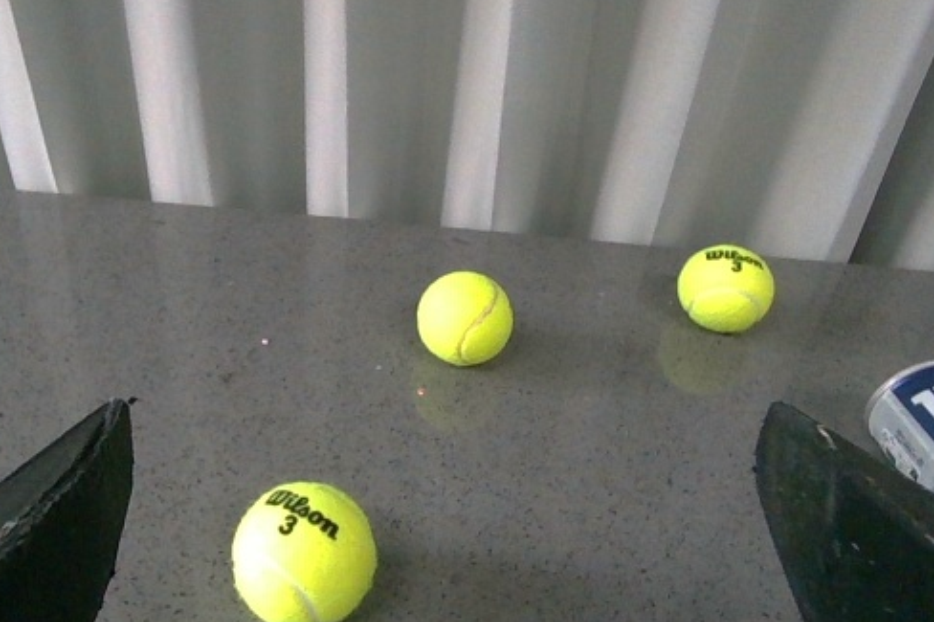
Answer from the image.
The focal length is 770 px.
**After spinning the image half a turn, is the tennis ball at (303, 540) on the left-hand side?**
No

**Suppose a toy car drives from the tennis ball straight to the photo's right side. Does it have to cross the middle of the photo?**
Yes

